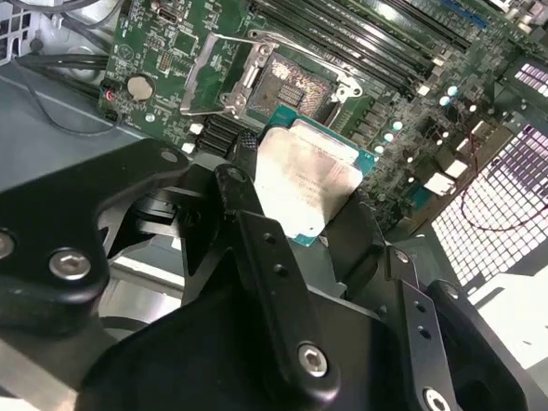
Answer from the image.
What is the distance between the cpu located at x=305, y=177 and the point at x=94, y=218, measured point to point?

8.4 centimetres

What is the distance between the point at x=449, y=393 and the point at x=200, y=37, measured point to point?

28.1 centimetres

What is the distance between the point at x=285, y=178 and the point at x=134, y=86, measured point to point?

21.5 centimetres

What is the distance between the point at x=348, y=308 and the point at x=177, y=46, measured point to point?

26.3 centimetres

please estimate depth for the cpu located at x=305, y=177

14.0 centimetres

